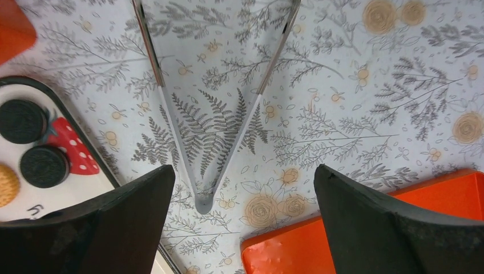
the round golden cookie from gripper fingertips - 27.5cm
the orange box located at (289, 250) z-depth - 30.9cm
the orange box located at (289, 250) lateral side - right
